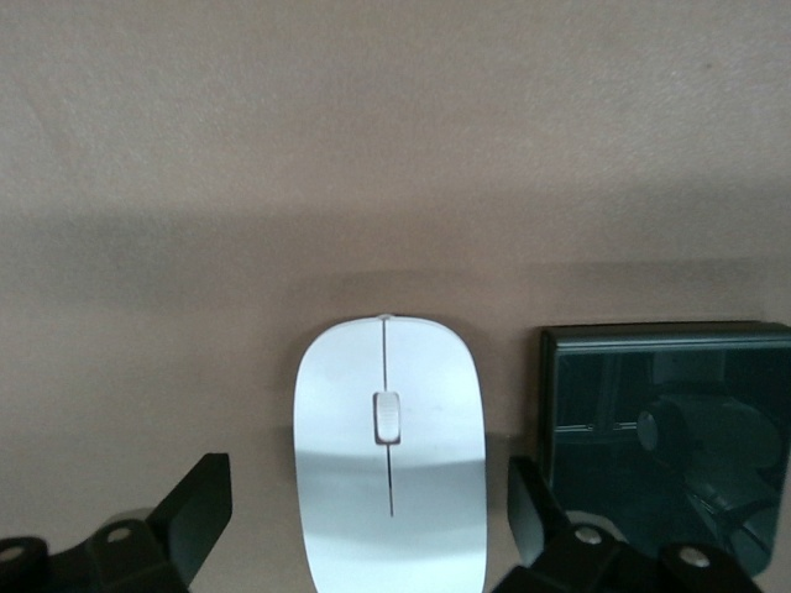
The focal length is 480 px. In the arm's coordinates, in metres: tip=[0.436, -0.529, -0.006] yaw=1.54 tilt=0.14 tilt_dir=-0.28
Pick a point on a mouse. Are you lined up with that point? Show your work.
Mouse: at (391, 444)
Where the gripper would land: (369, 482)
Offset right in the image ≈ 0.009 m
Offset up in the image ≈ 0.028 m
Image right, in the arm's axes = (cos(yaw), sin(yaw)) = (cos(1.54), sin(1.54)) = (0.031, 1.000)
Image up, in the arm's axes = (-sin(yaw), cos(yaw)) = (-1.000, 0.031)
Move = offset right × image right + offset up × image up = 0.009 × (0.031, 1.000) + 0.028 × (-1.000, 0.031) = (-0.028, 0.010) m
Target = tip + move = (0.436, -0.529) + (-0.028, 0.010) = (0.408, -0.519) m
Length of the move = √((-0.028)² + 0.010²) = 0.030 m
Lined up (within 0.02 m)? 0.030 ≥ 0.02, so no
